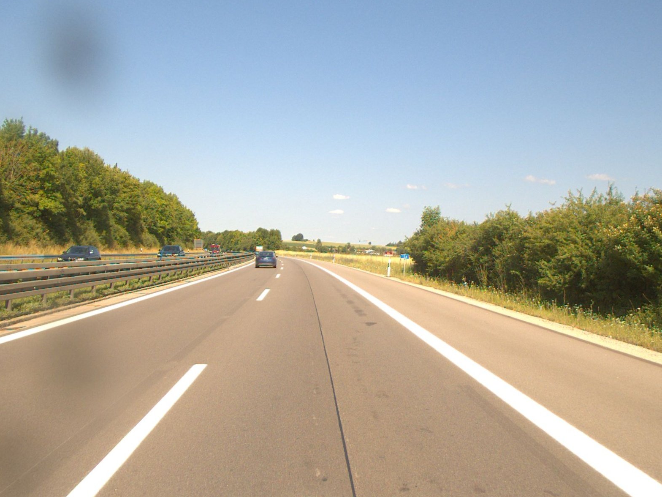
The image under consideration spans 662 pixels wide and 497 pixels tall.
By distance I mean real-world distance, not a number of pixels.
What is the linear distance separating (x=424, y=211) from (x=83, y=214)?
4460 centimetres

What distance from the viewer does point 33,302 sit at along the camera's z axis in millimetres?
15986

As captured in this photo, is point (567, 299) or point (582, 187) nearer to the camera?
point (567, 299)

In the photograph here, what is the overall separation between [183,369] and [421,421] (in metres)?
3.69

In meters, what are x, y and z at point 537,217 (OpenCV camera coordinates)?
(7.78, -1.13, 25.73)

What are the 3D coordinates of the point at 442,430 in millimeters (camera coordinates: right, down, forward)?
(957, 1479, 5846)

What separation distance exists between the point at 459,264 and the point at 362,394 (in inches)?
1042

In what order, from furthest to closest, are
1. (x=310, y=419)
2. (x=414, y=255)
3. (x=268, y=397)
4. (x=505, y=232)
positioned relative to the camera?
(x=414, y=255) > (x=505, y=232) > (x=268, y=397) > (x=310, y=419)

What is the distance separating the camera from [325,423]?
242 inches

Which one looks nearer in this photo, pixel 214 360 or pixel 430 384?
pixel 430 384

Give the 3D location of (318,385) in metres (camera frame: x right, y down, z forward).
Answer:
(-0.15, 1.50, 7.83)

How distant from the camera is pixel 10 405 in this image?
6614 mm

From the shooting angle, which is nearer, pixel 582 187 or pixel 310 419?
pixel 310 419

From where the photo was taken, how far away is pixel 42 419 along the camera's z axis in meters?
6.13

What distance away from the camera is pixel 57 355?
9662mm

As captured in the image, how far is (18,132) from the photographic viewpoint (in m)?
65.7

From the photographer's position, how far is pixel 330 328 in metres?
13.6

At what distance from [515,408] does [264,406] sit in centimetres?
250

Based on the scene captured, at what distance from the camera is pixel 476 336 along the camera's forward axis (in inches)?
494

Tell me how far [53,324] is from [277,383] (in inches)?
292

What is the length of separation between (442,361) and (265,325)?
5.39 meters

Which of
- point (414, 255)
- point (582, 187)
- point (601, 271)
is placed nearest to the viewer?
point (601, 271)

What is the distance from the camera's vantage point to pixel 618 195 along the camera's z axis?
68.1 ft
